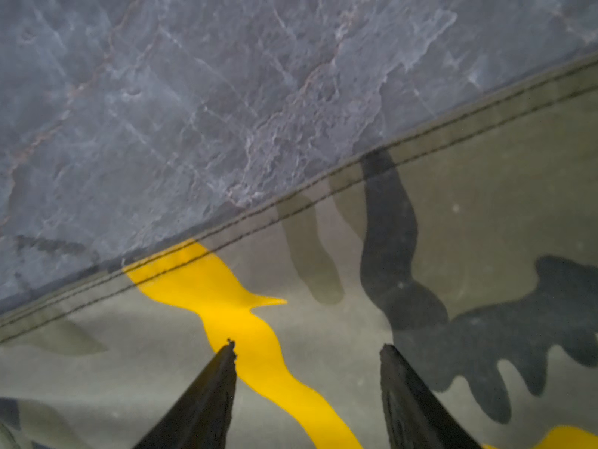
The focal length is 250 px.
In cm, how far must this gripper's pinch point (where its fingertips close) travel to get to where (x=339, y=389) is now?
4.4

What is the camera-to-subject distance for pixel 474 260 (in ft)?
0.32

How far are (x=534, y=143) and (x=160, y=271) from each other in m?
0.15

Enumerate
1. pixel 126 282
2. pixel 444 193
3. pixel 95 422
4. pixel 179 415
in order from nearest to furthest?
1. pixel 179 415
2. pixel 444 193
3. pixel 126 282
4. pixel 95 422

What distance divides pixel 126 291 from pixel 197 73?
0.10 m

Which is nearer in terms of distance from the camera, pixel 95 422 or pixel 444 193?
pixel 444 193

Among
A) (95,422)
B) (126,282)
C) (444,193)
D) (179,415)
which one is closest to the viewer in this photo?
(179,415)

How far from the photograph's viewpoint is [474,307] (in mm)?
104

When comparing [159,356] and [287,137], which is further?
[159,356]

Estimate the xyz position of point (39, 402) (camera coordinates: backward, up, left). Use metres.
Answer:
(-0.143, -0.090, 0.141)

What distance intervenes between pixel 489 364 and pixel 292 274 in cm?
9.4

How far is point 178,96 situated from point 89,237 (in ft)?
0.24

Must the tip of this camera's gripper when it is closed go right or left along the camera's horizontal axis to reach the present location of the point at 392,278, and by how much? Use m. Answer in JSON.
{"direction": "right", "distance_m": 0.038}

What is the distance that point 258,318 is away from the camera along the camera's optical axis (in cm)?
11.8

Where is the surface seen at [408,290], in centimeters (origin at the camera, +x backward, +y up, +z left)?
(-10.6, -2.6, -4.6)

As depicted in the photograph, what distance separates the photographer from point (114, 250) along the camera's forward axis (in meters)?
0.12

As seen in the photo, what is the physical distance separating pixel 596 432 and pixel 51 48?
0.27m

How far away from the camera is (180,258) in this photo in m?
0.11

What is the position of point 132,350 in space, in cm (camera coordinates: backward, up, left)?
(-13.0, -5.9, 8.3)

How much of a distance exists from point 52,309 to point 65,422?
0.07m

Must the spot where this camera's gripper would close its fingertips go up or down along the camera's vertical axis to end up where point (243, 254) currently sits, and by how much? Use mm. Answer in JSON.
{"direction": "up", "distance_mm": 36}

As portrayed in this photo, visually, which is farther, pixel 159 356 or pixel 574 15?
pixel 159 356

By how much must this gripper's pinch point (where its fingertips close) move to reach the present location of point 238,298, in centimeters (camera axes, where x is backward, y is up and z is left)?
(-2.1, 1.6, 2.9)

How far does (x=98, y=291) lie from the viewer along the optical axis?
0.405 feet

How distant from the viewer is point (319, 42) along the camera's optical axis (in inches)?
3.29

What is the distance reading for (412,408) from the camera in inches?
2.64

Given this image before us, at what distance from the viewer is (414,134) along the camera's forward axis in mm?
88
